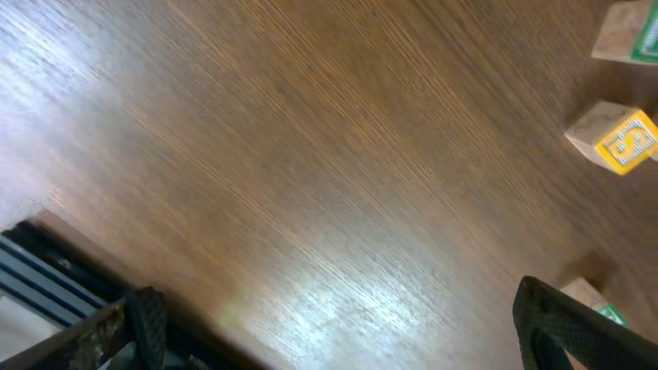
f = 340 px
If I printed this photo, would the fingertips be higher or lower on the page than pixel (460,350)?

Higher.

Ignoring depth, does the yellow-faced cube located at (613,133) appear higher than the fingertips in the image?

Yes.

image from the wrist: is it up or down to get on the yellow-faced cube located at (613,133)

Up.

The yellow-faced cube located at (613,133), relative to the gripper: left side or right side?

Right.

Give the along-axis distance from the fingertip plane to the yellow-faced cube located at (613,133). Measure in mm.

121 millimetres.

